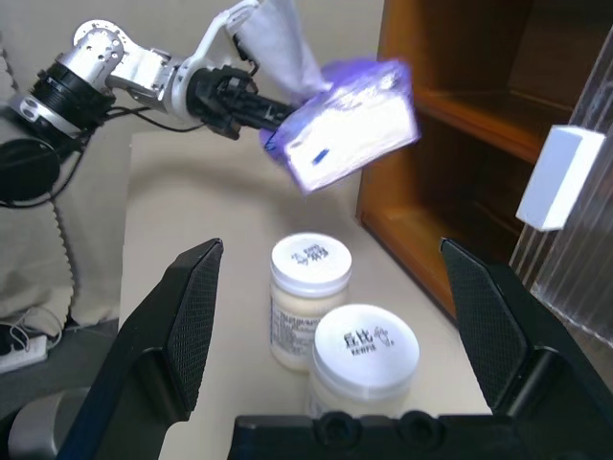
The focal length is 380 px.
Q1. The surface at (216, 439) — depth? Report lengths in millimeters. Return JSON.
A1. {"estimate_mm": 244}

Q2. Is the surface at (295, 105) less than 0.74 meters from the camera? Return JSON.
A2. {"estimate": true}

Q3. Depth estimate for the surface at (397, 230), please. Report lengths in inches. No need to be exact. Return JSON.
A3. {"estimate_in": 16}

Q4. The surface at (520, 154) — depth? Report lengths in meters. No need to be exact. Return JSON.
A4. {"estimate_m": 0.26}

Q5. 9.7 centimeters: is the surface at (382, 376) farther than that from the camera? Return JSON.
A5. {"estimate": true}

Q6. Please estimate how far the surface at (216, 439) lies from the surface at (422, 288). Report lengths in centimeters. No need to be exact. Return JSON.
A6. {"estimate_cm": 23}

